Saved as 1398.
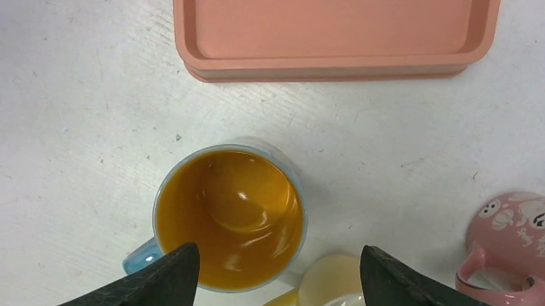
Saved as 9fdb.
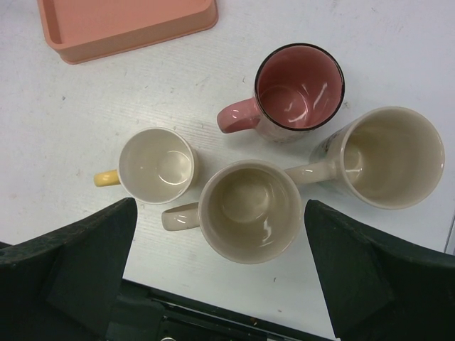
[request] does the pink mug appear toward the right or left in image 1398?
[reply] right
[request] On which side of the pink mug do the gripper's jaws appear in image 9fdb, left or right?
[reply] left
